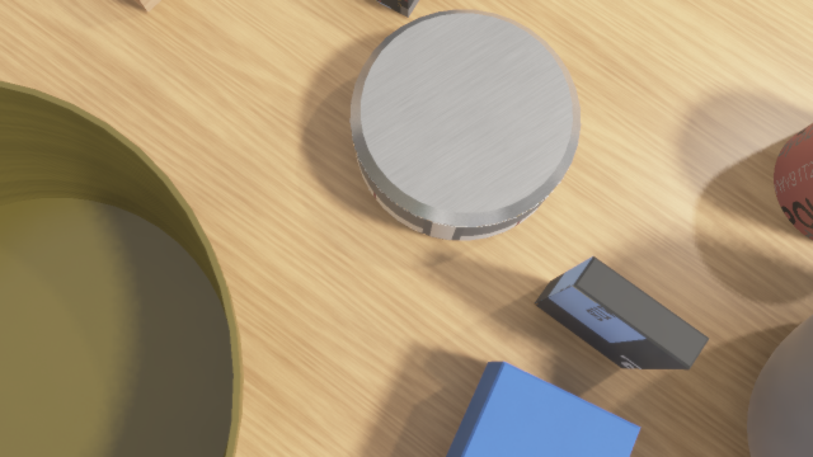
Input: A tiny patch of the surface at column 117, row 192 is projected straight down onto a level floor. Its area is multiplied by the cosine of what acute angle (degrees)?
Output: 75
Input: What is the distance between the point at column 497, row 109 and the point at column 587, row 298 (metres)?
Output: 0.078
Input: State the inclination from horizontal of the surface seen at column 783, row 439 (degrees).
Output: 82
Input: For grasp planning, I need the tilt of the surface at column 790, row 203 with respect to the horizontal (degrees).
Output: 88
